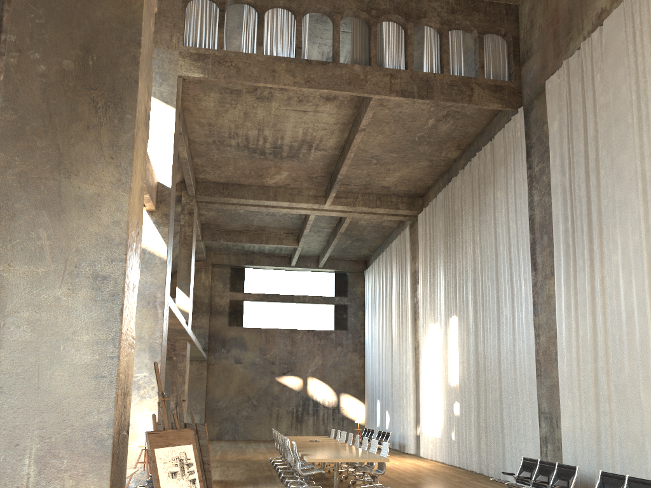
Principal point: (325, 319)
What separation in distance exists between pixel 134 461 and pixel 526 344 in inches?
337

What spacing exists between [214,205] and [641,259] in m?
14.7

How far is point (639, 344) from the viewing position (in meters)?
8.84

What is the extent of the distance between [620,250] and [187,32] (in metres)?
10.2

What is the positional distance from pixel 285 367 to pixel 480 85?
59.0 ft

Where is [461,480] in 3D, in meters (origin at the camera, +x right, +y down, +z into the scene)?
(3.34, 3.94, 13.70)

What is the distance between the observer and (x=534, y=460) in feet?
34.3

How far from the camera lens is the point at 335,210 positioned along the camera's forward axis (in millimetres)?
20639

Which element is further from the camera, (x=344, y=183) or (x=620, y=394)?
(x=344, y=183)

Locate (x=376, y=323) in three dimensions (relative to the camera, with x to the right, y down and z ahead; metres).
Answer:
(2.38, 0.20, 26.02)

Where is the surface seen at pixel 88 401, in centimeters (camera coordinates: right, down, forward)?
(-187, 65, 439)

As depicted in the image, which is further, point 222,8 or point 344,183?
point 344,183

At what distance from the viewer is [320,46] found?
61.3ft

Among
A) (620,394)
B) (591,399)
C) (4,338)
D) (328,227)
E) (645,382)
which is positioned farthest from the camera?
(328,227)

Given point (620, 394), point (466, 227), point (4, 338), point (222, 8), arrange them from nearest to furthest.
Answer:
point (4, 338) → point (620, 394) → point (222, 8) → point (466, 227)

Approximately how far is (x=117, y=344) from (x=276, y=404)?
23824mm

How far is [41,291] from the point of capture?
4457mm

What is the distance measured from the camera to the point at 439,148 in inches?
653

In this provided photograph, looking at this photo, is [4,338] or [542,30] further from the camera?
[542,30]

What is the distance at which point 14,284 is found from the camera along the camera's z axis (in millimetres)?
4433

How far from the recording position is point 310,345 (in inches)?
1128

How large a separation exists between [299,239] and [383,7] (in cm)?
1237

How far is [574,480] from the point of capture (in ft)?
29.8
